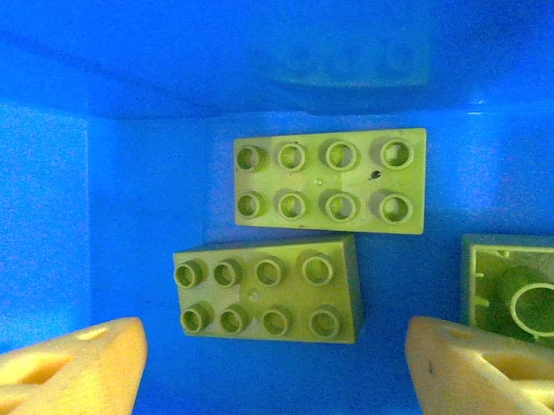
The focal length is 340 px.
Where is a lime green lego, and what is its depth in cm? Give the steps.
Position in the image: (283, 290)
Edge pixels: (265, 242), (271, 339)
Span in pixels = √((271 - 265)² + (339 - 242)²) = 97 px
Physical span ≈ 3.2 cm
Depth = focal length · physical span / span in pixels = 340 · 3.2 / 97 = 11.2 cm
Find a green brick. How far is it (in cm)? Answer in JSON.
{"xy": [506, 268], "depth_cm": 8.4}
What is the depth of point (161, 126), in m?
0.145
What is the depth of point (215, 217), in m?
0.139
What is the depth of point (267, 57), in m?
0.067
